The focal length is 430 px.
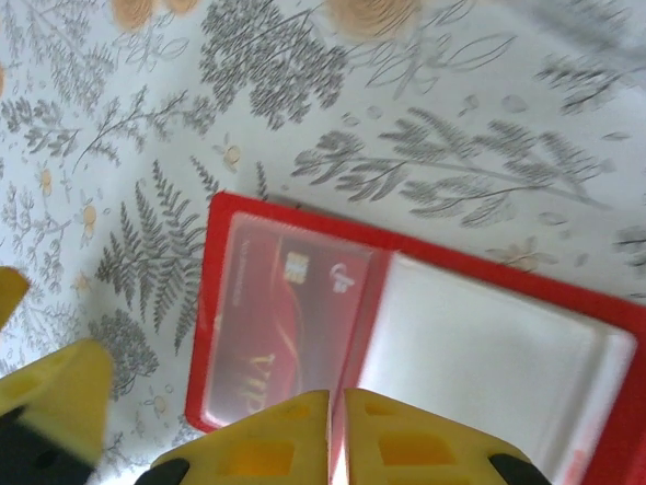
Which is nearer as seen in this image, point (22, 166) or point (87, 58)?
point (87, 58)

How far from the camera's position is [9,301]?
22.0cm

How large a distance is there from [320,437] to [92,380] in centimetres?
11.8

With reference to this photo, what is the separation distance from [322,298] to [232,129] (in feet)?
0.296

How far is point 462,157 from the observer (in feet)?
0.458

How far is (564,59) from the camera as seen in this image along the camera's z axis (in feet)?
0.401

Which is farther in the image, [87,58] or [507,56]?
[87,58]

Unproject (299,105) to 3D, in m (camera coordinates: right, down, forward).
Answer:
(-0.010, -0.056, 0.174)

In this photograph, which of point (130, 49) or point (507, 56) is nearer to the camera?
point (507, 56)

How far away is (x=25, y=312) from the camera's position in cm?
32.1

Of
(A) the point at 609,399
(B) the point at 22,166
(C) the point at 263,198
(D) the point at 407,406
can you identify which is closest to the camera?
(D) the point at 407,406

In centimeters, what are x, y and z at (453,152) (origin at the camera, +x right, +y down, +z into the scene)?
(4.3, -3.0, 14.1)

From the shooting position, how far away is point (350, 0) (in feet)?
0.521

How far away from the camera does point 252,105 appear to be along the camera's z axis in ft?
0.617

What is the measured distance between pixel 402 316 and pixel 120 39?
0.215 metres

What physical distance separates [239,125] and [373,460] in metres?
0.162

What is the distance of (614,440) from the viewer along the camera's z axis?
0.116 m

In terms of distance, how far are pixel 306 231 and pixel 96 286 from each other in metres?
0.175

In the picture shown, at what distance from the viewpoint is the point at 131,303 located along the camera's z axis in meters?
0.246

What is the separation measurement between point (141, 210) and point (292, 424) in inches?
7.61

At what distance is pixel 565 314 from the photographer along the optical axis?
122 millimetres

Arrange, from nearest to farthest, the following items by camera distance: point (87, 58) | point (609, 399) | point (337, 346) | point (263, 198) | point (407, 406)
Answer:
point (407, 406) → point (609, 399) → point (337, 346) → point (263, 198) → point (87, 58)

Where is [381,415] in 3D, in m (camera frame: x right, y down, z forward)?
(0.011, 0.031, 0.077)
